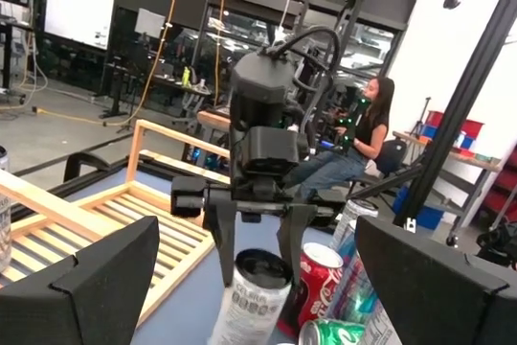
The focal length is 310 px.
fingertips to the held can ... 173 mm
